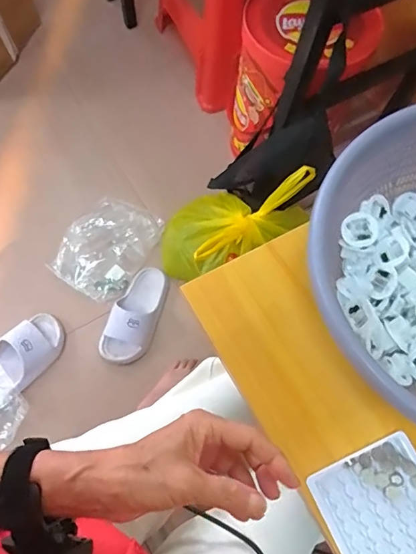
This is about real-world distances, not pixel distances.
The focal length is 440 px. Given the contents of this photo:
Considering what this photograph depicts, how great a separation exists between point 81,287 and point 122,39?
35.25 inches

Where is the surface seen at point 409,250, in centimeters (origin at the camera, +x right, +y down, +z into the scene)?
(18.3, -2.4, 40.8)

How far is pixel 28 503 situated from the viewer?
28.2 centimetres

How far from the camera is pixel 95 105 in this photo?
1378 millimetres

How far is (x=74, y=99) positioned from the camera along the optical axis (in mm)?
1353

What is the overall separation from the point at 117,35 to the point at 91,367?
1048 mm

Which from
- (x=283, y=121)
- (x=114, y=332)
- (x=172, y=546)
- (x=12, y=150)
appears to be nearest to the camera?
(x=172, y=546)

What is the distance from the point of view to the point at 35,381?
895 millimetres

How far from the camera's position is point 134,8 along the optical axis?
131.3cm

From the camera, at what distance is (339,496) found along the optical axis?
14.43 inches

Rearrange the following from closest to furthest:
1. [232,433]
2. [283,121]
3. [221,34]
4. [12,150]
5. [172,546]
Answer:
[232,433] < [172,546] < [283,121] < [221,34] < [12,150]

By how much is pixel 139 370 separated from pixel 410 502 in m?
0.661

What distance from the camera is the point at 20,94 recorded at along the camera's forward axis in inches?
50.59

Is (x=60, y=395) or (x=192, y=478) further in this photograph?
(x=60, y=395)

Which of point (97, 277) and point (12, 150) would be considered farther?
point (12, 150)

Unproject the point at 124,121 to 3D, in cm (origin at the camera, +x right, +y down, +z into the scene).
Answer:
(-27.1, -50.2, 140.4)

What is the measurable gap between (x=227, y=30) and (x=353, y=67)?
1.215 feet

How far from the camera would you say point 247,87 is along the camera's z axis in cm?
91.8

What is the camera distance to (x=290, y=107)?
76.1 cm

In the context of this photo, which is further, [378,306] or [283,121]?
[283,121]

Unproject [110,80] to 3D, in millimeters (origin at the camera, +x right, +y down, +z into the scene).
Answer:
(-313, -627, 1388)

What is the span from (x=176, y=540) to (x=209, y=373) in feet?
0.597

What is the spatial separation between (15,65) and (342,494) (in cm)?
137.8
